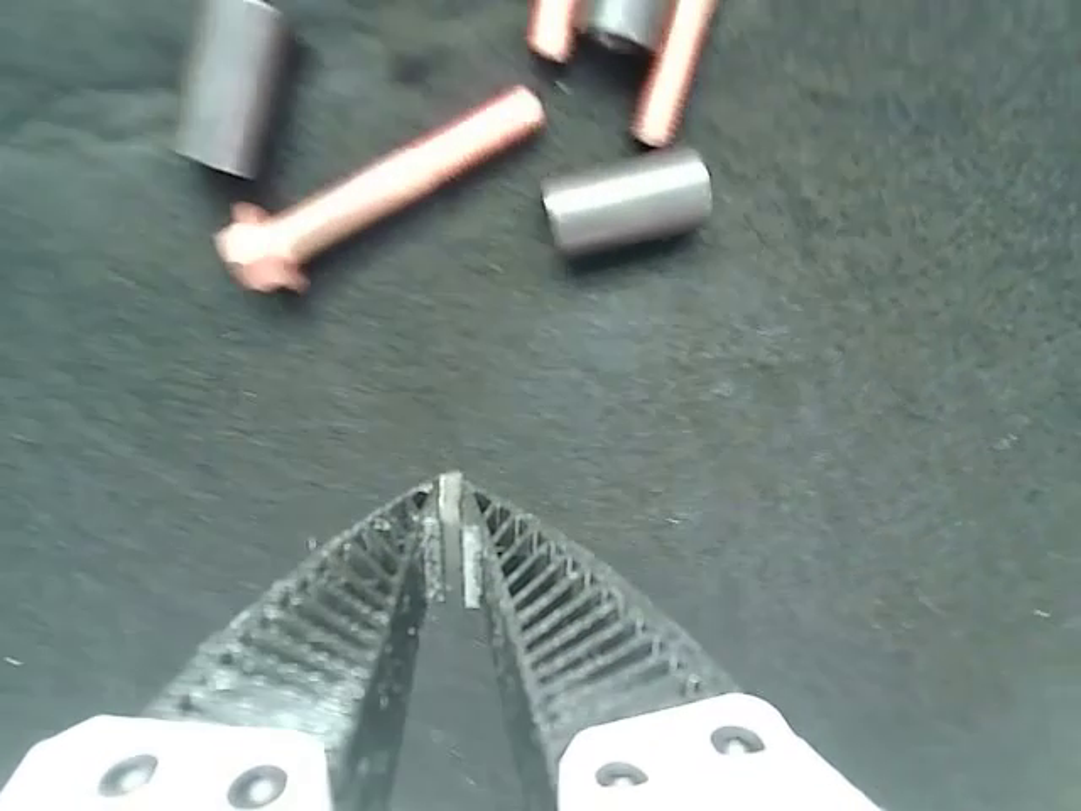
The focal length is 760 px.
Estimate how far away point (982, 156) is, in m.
0.174
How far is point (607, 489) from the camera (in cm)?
19.3
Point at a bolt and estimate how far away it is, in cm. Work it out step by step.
Pixel: (380, 186)
Endpoints: (227, 265), (536, 133)
Size in the image = √((536 − 227)² + (265 − 133)²) = 336 px
Physical size ≈ 7.8 cm
Distance from the camera = focal length × physical size ÷ size in the image = 760 × 7.8 ÷ 336 = 17.6 cm
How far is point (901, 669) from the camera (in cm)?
20.4
